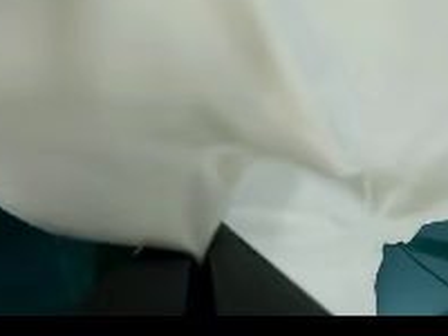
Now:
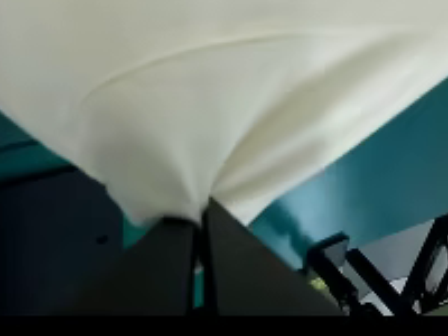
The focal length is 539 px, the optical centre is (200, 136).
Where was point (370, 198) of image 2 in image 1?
out of view
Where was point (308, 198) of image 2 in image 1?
out of view
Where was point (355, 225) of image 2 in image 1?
out of view
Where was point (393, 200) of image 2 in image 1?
out of view
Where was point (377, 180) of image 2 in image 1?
out of view
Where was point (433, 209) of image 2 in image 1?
out of view
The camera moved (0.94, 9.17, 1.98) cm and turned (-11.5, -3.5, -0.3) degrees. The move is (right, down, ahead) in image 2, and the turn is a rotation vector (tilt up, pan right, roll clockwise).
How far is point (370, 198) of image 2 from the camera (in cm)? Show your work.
Same point in image 1: out of view, so can't triangulate
Depth ≈ 43.2 cm
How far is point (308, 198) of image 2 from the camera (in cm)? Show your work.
Same point in image 1: out of view, so can't triangulate
Depth ≈ 39.8 cm
